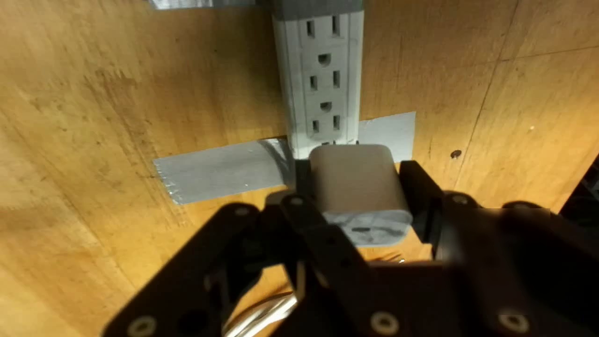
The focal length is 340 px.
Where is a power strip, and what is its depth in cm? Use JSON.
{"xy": [319, 40], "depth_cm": 17.2}
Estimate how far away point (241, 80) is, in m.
0.21
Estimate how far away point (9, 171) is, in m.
0.22
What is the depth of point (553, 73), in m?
0.25
